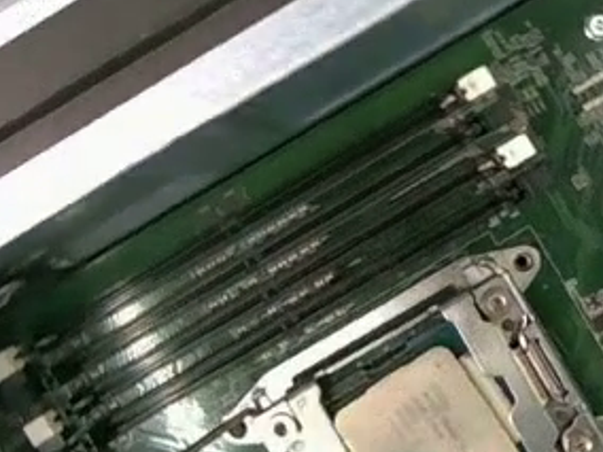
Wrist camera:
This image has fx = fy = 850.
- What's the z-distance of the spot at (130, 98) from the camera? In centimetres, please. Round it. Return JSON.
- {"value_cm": 9}
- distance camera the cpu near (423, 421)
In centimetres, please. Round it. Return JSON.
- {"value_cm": 23}
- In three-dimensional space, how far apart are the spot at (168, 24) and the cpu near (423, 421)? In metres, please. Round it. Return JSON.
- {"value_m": 0.17}
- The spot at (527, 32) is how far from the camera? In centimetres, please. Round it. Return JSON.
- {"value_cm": 23}
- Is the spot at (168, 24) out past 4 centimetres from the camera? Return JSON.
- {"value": true}
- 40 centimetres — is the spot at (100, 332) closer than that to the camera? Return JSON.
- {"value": true}
